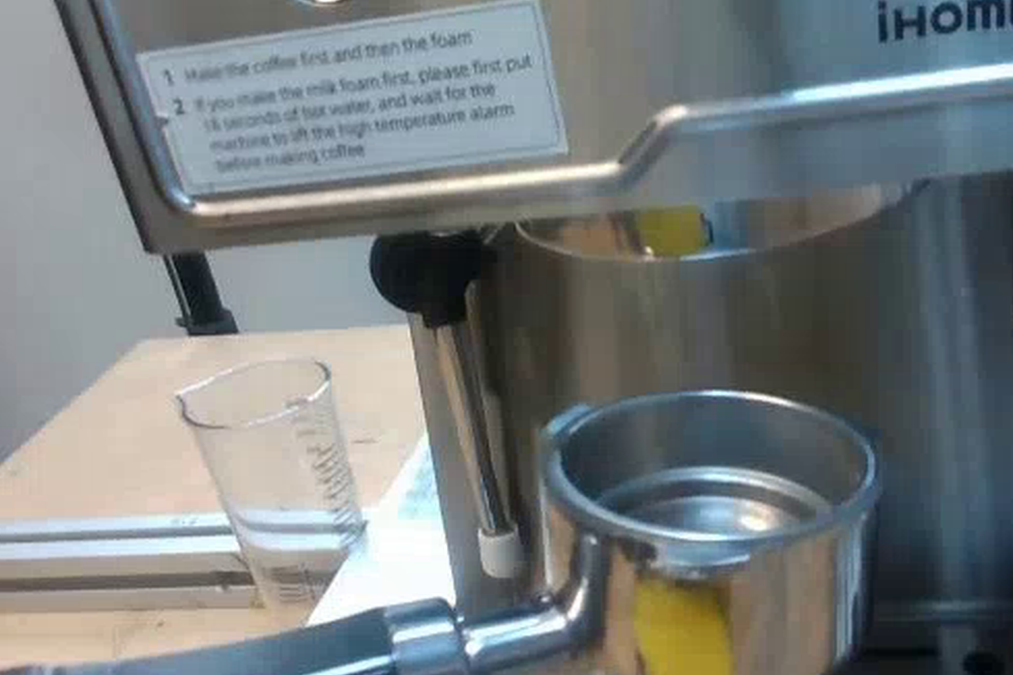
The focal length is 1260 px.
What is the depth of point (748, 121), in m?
0.202
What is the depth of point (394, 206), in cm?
22.0
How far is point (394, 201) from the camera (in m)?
0.219
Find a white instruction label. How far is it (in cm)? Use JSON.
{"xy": [444, 87], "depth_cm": 20.8}
